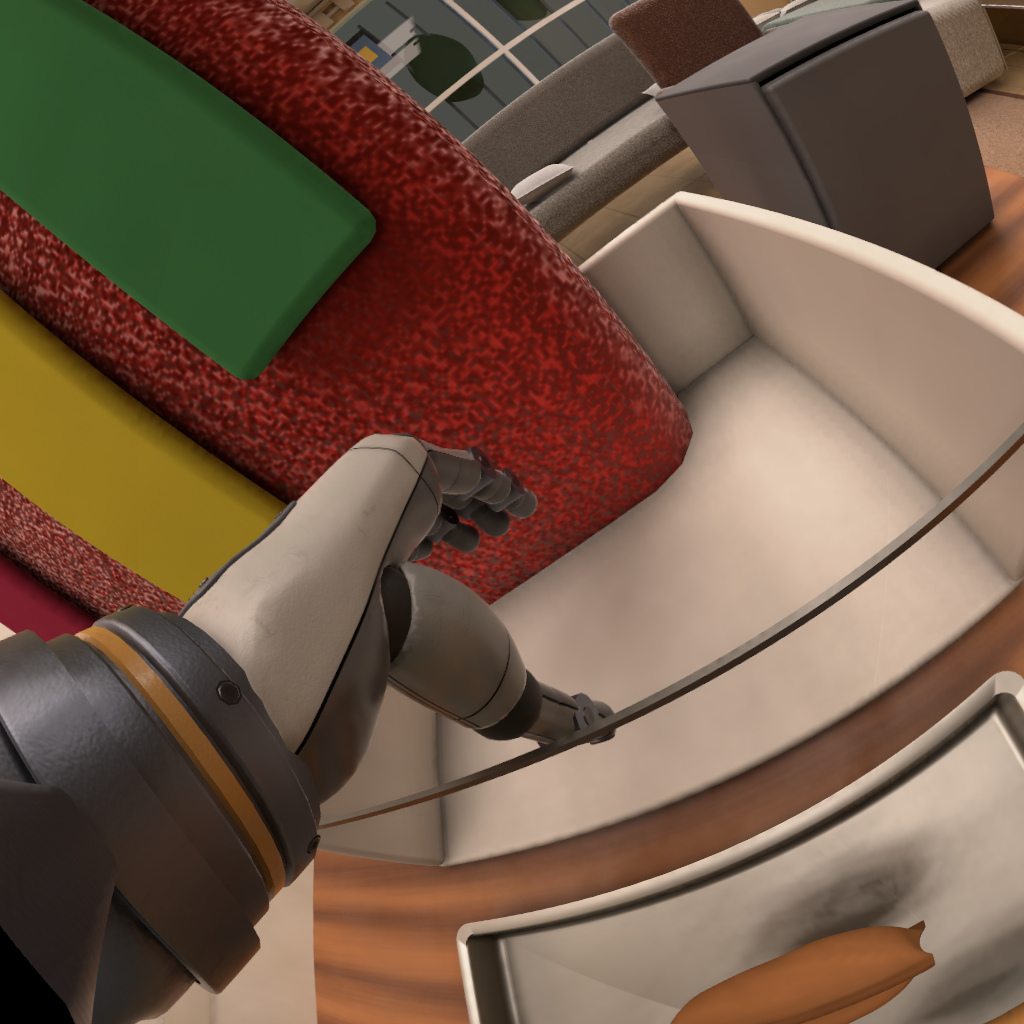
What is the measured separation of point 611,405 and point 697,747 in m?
0.184

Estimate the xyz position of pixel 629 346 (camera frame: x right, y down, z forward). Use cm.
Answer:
(6.7, -9.5, 25.8)

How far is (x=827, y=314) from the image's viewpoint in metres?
0.172

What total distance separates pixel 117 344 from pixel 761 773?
1.263 feet

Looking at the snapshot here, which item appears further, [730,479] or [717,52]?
[717,52]

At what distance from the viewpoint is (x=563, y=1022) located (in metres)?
0.138

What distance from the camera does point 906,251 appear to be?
202mm

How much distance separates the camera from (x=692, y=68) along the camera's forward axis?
1382mm

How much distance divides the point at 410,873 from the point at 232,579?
0.304m

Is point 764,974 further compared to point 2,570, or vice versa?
point 2,570

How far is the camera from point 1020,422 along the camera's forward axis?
0.262 ft

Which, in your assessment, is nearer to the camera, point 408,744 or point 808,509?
point 808,509

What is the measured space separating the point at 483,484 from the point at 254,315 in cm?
12.5

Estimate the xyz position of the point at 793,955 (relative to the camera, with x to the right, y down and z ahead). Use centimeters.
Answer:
(8.1, 12.8, 7.8)

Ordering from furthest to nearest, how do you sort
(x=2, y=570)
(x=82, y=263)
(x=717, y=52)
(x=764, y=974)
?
(x=717, y=52)
(x=2, y=570)
(x=82, y=263)
(x=764, y=974)

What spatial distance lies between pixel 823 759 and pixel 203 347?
329 millimetres

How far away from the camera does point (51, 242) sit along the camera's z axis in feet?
0.450

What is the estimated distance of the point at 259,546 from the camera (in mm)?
87

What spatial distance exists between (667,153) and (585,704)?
247.1cm

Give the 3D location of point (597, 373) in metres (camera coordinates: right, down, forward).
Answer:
(0.046, -0.074, 0.247)

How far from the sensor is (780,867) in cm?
13.6

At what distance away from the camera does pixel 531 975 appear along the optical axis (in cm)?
16.6

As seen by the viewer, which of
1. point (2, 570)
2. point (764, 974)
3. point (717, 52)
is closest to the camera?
point (764, 974)
